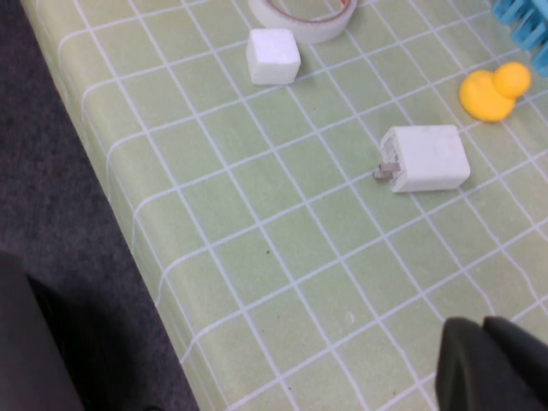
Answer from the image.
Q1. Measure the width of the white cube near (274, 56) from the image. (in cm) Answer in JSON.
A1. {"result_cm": 4.0}

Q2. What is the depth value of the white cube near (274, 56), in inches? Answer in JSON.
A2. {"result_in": 15.0}

